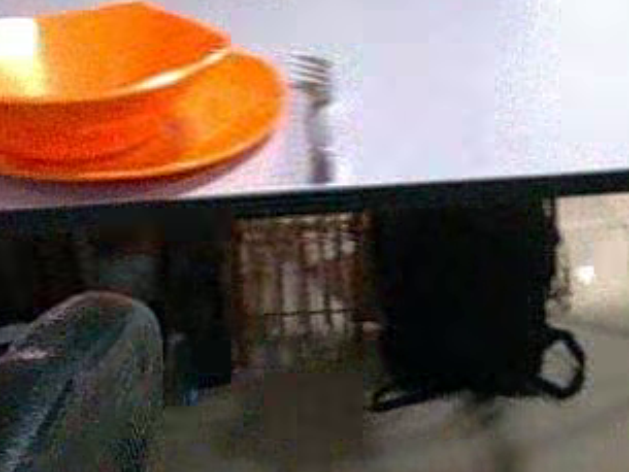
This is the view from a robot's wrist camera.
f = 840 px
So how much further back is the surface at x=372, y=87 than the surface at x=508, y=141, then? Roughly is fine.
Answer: 3 inches
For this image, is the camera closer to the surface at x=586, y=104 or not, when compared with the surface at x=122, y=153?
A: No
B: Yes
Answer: A
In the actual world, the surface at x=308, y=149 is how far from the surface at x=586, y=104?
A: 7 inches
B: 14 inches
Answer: A
